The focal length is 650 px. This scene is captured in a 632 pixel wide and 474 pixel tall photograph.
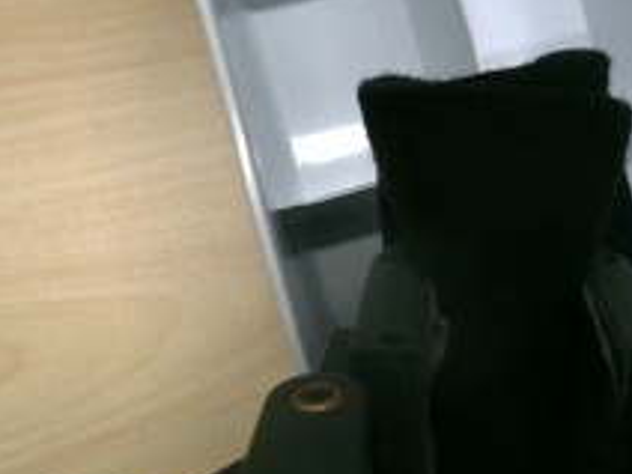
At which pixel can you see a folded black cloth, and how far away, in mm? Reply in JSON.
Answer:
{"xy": [502, 269], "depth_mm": 86}

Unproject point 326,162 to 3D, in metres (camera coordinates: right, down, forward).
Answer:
(0.004, -0.024, 0.215)

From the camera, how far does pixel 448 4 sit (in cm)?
17.4

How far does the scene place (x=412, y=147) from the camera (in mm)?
85

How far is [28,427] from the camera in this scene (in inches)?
8.38

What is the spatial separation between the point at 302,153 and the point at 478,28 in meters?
0.074

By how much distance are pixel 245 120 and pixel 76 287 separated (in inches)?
3.93

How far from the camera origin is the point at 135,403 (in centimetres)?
21.3

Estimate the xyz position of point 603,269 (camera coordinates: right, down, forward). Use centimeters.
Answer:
(4.2, 0.5, 9.0)

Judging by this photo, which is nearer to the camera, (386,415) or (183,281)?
(386,415)

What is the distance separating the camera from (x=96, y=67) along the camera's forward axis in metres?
0.217

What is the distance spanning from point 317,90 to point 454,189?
0.454ft

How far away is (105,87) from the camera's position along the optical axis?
8.55 inches

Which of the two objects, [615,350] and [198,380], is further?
[198,380]

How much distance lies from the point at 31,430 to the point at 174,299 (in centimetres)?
5.7

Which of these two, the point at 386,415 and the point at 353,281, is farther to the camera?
the point at 353,281

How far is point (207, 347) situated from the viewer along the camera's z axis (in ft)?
0.702

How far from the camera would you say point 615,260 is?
3.66 inches
